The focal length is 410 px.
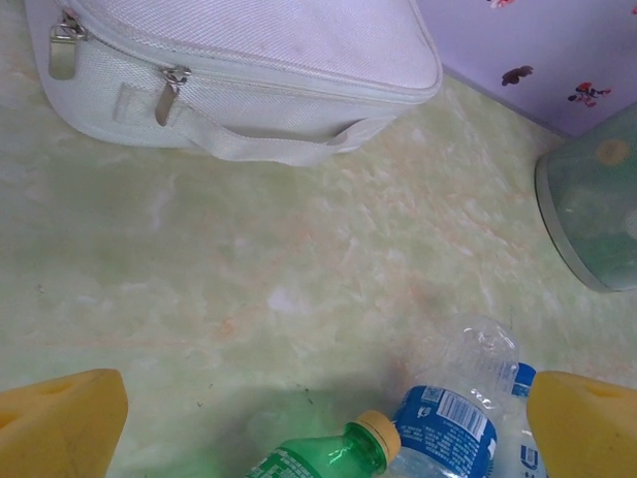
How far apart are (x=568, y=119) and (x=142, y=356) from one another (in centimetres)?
71.5

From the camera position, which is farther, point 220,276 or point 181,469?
point 220,276

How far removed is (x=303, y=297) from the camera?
285mm

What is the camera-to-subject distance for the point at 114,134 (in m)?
0.237

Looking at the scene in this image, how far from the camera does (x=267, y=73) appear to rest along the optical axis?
0.698ft

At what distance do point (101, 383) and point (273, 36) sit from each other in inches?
7.74

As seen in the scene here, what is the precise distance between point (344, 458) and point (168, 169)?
0.661 ft

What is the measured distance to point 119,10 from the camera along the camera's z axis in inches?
6.74

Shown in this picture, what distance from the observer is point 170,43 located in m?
0.181

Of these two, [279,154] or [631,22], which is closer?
[279,154]

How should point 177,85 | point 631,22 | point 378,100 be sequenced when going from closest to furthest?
point 177,85, point 378,100, point 631,22

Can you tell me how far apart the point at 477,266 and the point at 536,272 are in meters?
0.109

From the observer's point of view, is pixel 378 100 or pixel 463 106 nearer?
pixel 378 100

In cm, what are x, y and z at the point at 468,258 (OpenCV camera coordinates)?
(14.9, 1.9, 40.2)

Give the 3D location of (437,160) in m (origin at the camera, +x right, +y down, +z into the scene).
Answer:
(0.126, -0.083, 0.429)

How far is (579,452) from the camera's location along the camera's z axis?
76mm

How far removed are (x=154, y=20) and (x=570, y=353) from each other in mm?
498

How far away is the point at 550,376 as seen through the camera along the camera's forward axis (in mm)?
86

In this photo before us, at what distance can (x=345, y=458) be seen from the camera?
8.44 inches

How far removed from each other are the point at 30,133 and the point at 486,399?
31.9 centimetres

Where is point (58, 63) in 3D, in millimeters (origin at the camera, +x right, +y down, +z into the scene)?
(-118, -80, 183)

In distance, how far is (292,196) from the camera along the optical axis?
1.016 feet

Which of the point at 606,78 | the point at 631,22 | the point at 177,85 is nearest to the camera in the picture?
the point at 177,85
